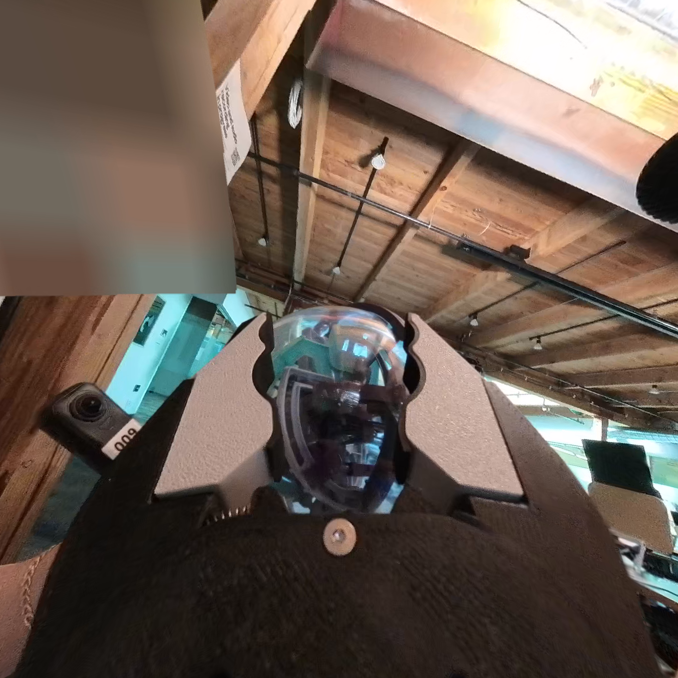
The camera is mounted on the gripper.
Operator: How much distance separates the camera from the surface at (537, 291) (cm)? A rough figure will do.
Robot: Around 386 cm.
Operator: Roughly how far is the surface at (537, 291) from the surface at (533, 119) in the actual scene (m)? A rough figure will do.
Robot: Approximately 3.06 m.
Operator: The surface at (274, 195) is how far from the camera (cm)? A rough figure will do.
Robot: Maybe 372 cm.
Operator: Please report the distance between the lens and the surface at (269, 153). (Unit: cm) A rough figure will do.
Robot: It's roughly 311 cm from the lens.
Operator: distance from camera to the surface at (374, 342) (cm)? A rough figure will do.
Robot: I'd say 16 cm.
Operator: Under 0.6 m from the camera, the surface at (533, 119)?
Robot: no
